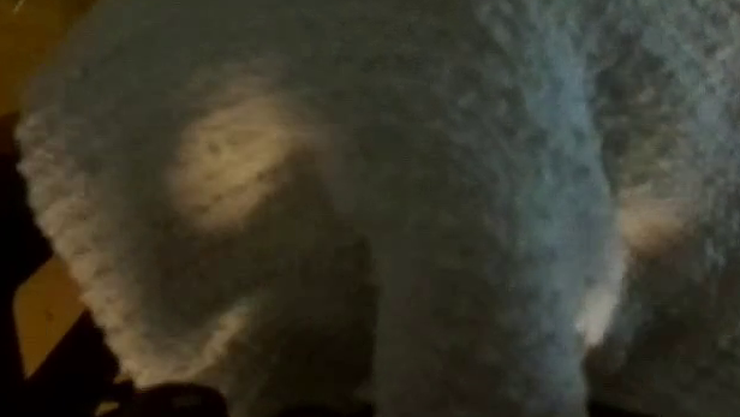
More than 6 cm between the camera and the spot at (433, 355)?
yes
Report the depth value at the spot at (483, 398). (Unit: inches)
~4.8 in
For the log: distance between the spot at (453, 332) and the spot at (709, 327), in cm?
~5.0 cm
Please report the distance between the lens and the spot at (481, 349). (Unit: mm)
~123 mm
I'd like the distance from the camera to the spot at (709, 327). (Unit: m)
~0.147 m
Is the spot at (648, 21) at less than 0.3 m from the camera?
yes
